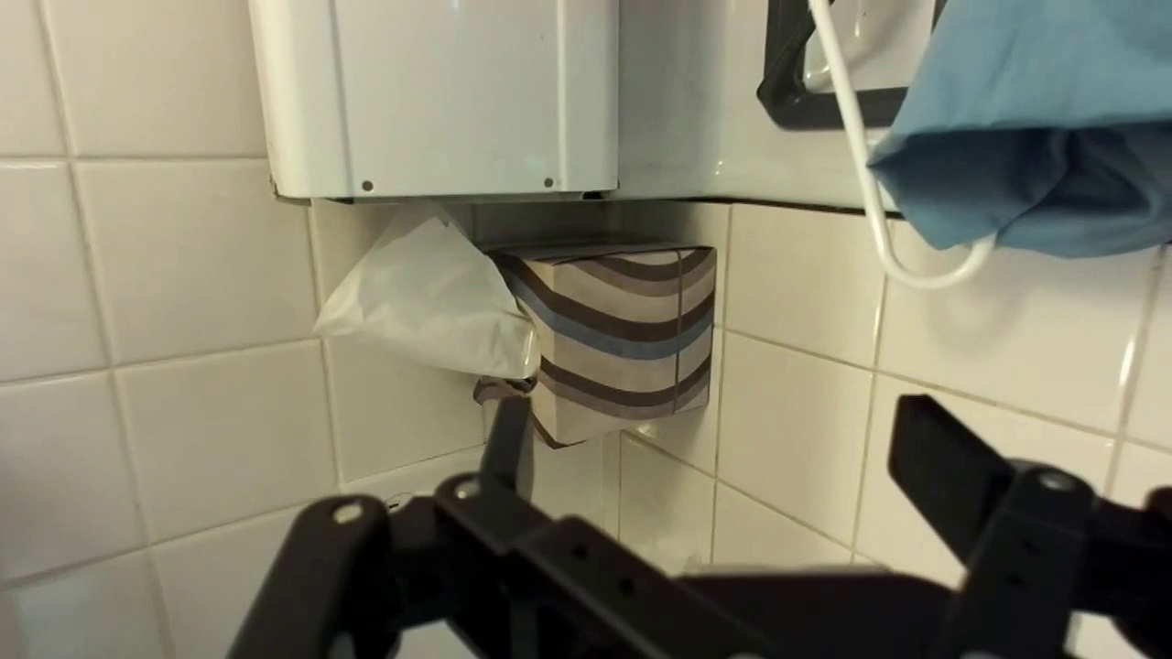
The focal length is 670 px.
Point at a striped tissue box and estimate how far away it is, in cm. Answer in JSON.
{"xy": [623, 339], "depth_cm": 40.2}
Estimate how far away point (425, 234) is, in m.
0.365
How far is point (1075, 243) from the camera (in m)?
0.244
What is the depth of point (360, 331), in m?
0.355
